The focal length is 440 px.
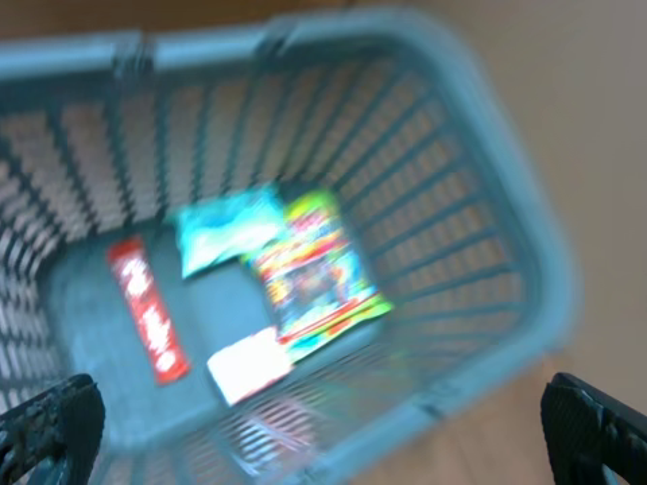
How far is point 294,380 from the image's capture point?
1.579 ft

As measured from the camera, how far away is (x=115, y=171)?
0.376 metres

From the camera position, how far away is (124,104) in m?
0.311

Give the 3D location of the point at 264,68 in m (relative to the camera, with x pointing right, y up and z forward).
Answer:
(-0.046, 0.136, 0.342)

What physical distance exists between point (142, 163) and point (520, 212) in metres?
0.326

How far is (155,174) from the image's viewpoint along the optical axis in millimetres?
406

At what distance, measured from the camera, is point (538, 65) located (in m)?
0.542

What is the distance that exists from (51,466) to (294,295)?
1.336 feet

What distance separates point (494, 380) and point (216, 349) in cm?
29.4

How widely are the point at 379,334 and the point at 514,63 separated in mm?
394

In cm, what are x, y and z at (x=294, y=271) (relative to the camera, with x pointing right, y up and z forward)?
(-3.3, -3.3, 49.7)

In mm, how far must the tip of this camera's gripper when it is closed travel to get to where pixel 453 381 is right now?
223

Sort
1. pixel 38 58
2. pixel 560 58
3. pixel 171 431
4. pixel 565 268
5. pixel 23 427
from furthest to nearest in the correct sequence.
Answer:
pixel 560 58 → pixel 171 431 → pixel 565 268 → pixel 38 58 → pixel 23 427

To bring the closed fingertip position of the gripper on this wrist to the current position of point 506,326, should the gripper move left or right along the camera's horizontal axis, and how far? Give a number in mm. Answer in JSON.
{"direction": "right", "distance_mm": 150}

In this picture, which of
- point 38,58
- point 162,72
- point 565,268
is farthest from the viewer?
point 565,268

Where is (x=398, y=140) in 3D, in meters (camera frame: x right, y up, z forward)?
(0.076, 0.104, 0.446)

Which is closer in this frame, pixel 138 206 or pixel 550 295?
pixel 550 295

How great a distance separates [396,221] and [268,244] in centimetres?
14.7

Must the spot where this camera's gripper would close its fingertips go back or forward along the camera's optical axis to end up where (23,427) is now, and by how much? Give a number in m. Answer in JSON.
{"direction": "back", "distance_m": 0.023}

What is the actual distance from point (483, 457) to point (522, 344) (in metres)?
0.350

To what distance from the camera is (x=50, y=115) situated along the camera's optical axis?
28.9 centimetres

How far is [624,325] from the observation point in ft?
1.856

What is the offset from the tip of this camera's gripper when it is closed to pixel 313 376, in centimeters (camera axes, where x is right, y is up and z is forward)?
(-1.1, -11.2, 38.0)

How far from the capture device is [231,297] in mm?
498

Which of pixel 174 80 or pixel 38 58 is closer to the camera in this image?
pixel 38 58

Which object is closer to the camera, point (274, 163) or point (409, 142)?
point (409, 142)

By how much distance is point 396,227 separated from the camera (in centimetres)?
48.8
